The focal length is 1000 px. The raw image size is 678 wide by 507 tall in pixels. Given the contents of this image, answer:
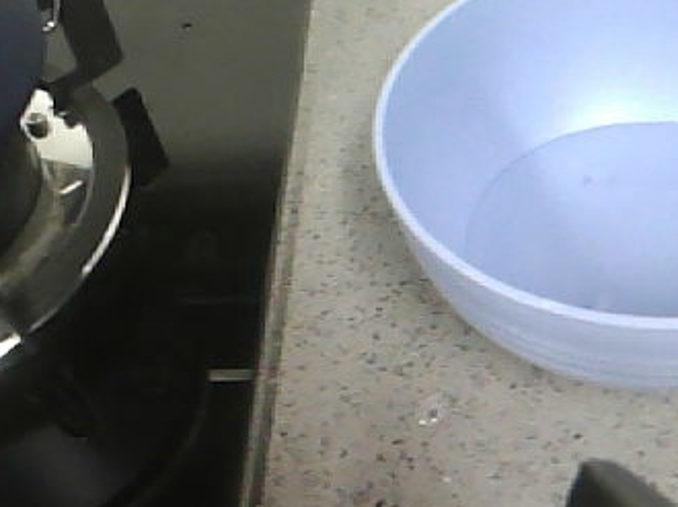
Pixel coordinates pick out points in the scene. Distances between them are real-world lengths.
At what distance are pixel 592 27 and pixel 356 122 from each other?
106 millimetres

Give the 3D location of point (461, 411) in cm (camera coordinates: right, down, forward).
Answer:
(3.7, 4.8, 30.9)

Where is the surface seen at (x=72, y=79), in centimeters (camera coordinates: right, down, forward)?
(-11.1, -7.3, 41.4)

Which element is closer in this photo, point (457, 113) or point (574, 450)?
point (574, 450)

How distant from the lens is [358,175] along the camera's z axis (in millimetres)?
383

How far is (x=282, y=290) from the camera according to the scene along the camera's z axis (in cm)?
35.1

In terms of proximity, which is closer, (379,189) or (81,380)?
(81,380)

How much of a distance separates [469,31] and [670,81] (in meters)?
0.071

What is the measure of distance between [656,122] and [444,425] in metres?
0.129

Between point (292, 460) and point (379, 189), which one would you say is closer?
point (292, 460)

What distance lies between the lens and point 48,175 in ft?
1.277

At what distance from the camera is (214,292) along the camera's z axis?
34.9cm

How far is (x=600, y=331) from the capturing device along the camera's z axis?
0.238 metres

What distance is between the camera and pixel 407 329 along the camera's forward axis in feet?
1.089

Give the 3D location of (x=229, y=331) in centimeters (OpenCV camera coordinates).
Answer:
(-3.7, 2.6, 33.7)

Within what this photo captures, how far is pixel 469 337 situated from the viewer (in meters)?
0.326

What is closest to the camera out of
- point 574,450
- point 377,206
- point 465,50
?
point 574,450

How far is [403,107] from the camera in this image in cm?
30.4

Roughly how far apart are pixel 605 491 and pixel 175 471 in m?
0.218

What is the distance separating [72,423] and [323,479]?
0.277 ft

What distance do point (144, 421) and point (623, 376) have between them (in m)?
0.147

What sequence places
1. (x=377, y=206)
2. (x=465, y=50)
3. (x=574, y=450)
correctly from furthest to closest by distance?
(x=377, y=206), (x=465, y=50), (x=574, y=450)

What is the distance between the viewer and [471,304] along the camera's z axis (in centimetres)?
26.6
